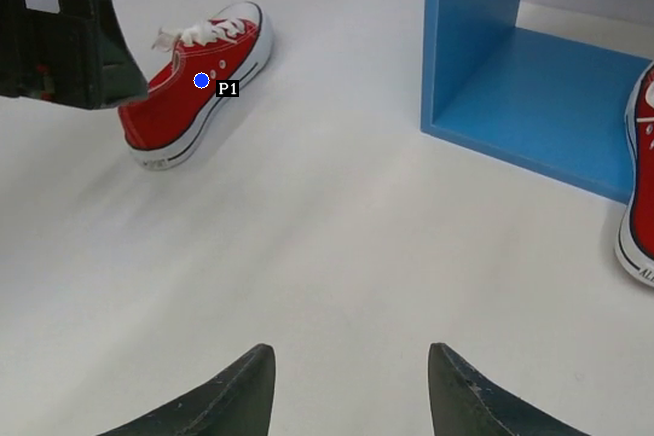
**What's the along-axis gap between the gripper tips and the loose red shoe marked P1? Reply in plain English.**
In the gripper's forward direction, the gap from the tips to the loose red shoe marked P1 measures 36.8cm.

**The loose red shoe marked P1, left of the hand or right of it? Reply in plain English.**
In this image, the loose red shoe marked P1 sits on the gripper's left.

